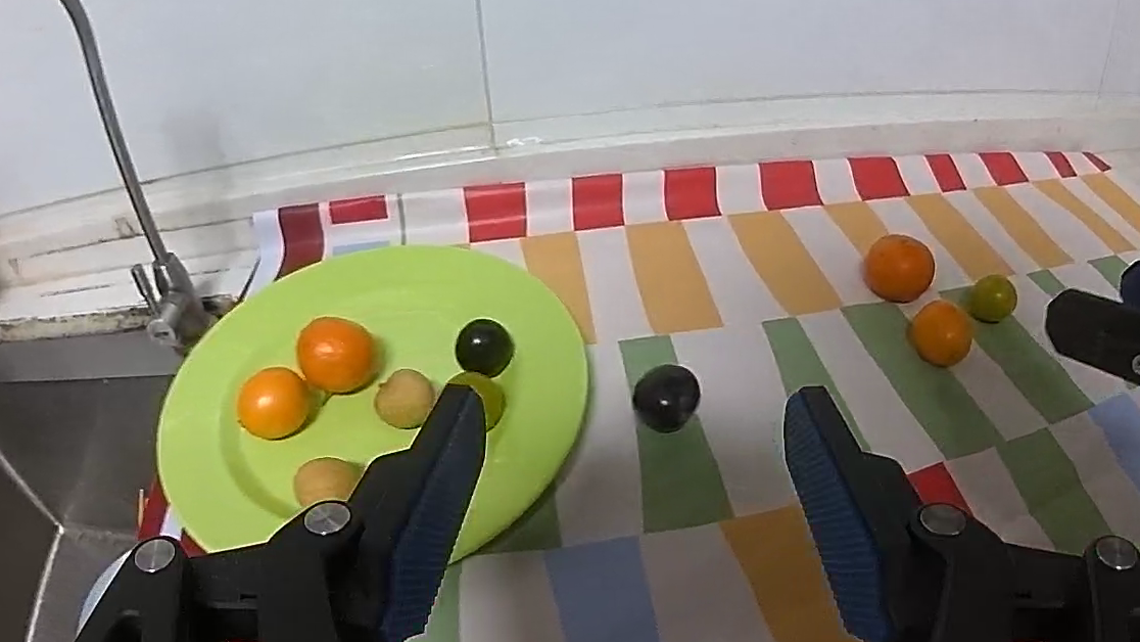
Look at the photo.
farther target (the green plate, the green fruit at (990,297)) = the green fruit
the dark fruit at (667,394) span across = 1.1 inches
